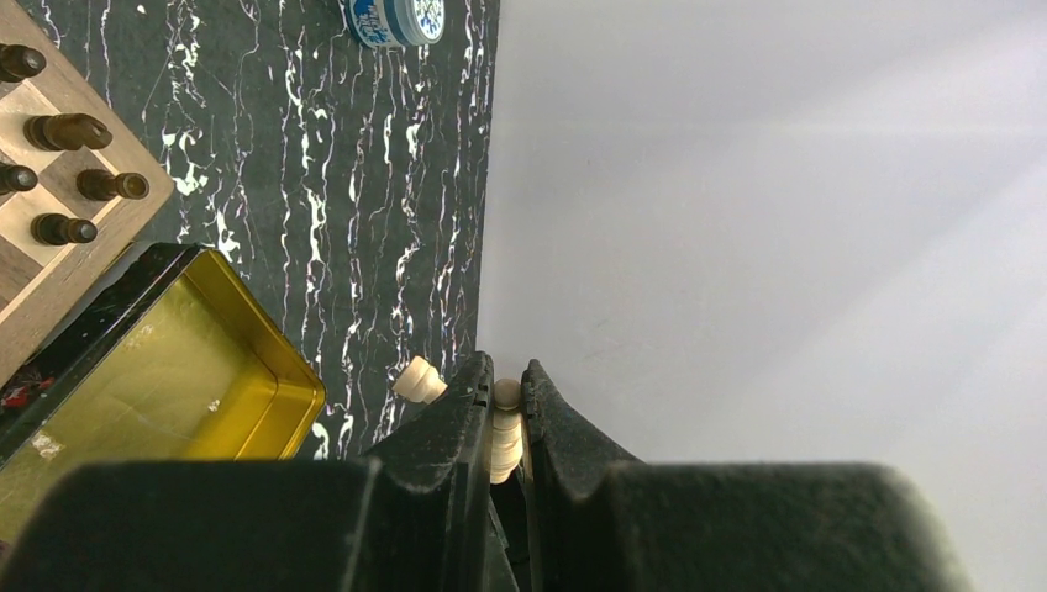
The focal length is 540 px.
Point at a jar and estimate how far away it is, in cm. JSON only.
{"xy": [394, 24], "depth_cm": 48.1}
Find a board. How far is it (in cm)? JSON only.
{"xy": [48, 274], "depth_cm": 25.8}
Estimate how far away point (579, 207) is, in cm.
82.9
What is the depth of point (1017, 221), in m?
0.649
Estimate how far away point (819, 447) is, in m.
0.740
